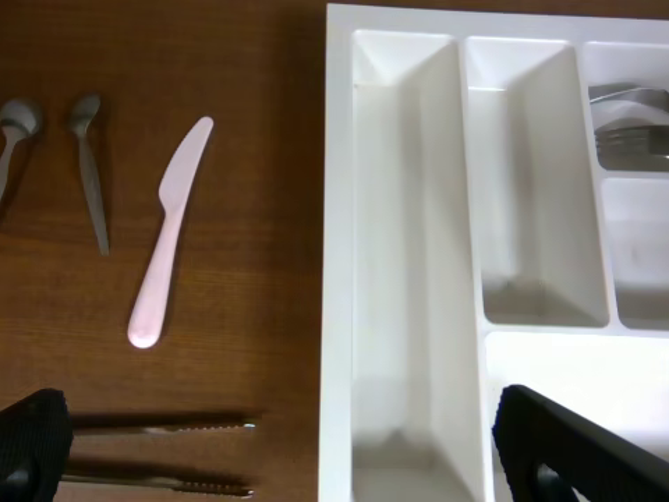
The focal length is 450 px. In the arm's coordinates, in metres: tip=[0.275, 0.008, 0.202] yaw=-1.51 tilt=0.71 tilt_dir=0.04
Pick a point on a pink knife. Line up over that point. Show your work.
Pink knife: pixel (169, 229)
Where the gripper would land: (276, 384)
Error right in the image ≈ -0.077 m
Error up in the image ≈ 0.104 m
Image right, in the arm's axes = (cos(yaw), sin(yaw)) = (cos(-1.51), sin(-1.51)) = (0.061, -0.998)
Image up, in the arm's axes = (-sin(yaw), cos(yaw)) = (0.998, 0.061)
Move = error right · image right + error up · image up = -0.077 · (0.061, -0.998) + 0.104 · (0.998, 0.061) = (0.099, 0.083) m
Goal = tip + move = (0.275, 0.008) + (0.099, 0.083) = (0.374, 0.091) m
Distance to move = √(0.099² + 0.083²) = 0.129 m
Lined up already (within 0.02 m)? 0.129 ≥ 0.02, so no
